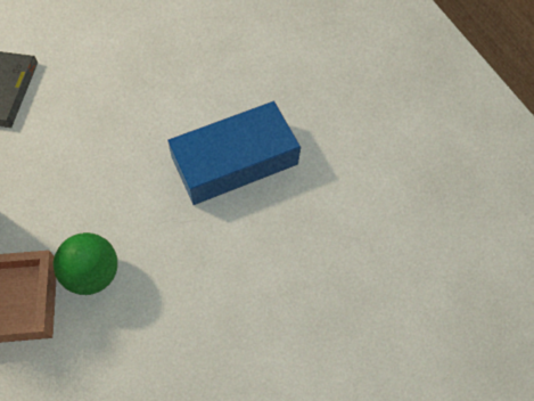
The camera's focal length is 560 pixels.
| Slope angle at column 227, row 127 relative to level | 0° |
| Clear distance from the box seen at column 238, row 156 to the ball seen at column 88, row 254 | 6 centimetres |
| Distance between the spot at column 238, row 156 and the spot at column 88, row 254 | 12 centimetres |
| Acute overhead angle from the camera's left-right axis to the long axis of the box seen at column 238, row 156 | 25° |
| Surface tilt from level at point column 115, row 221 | 0° |
